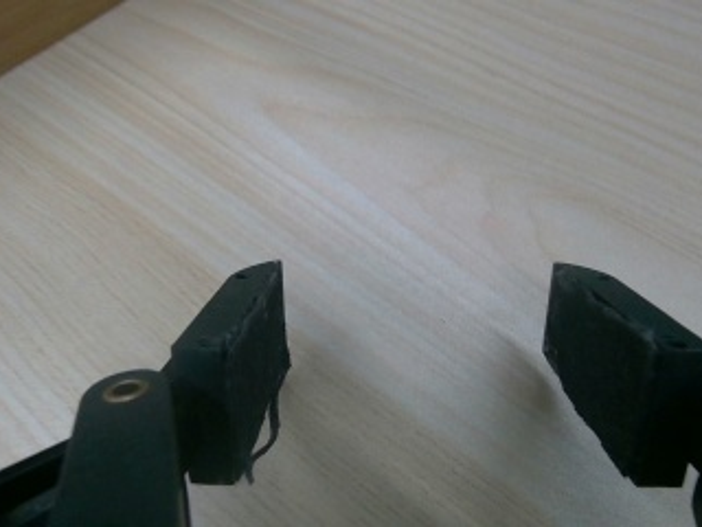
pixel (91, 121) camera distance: 6.2 inches
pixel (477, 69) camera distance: 6.4 inches
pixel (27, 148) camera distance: 6.0 inches
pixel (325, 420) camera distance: 4.2 inches
